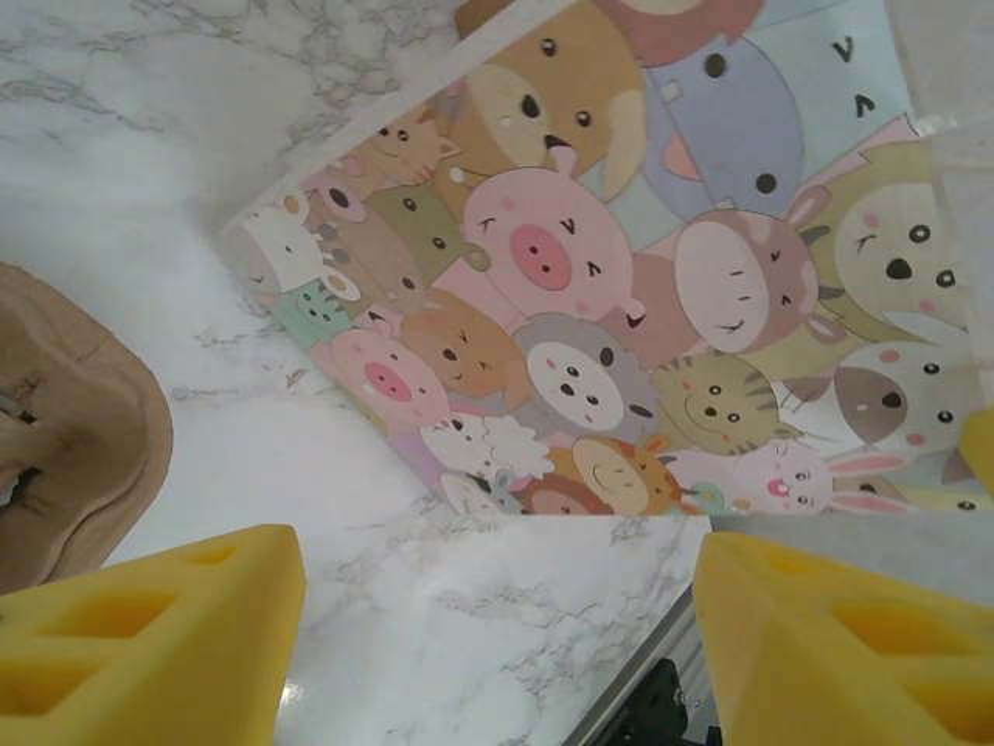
If I widen the canvas only on the side opposite where the brown pulp cup carrier @ (x=84, y=411) lies relative to the gripper, do I extend the right or left edge?
Options: left | right
right
Hit the brown pulp cup carrier @ (x=84, y=411) sideways toward the farthest side edge of the frame. Which way is that, right or left?
Options: left | right
right
